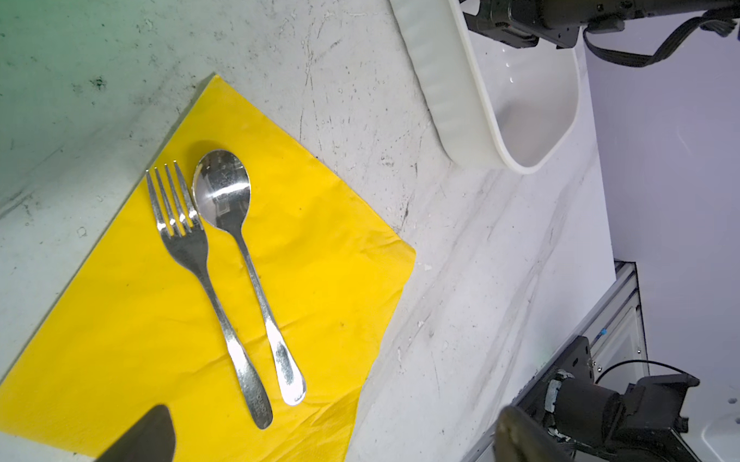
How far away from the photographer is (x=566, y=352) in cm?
50.2

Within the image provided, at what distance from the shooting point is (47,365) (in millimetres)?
166

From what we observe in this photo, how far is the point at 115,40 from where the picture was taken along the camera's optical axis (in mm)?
182

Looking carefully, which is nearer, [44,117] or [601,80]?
[44,117]

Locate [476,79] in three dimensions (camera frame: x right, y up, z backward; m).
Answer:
(0.076, 0.103, -0.272)

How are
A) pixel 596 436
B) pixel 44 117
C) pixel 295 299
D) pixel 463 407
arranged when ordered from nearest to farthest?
pixel 44 117, pixel 295 299, pixel 463 407, pixel 596 436

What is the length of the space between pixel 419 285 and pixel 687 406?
0.273 metres

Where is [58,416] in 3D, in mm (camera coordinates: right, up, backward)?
(-152, -84, -169)

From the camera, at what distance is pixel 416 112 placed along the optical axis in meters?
0.328

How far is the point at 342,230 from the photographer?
27.2cm

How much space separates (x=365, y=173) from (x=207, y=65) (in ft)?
0.437

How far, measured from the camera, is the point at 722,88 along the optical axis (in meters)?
0.514

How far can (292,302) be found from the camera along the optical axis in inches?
9.79

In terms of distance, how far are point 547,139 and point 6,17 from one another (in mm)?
397

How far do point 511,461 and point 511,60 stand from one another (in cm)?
40.2

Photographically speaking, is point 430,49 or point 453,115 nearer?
point 430,49

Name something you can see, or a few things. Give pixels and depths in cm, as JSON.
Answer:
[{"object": "silver fork", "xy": [204, 287], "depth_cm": 20.9}]

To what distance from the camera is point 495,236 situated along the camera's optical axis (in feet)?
1.335
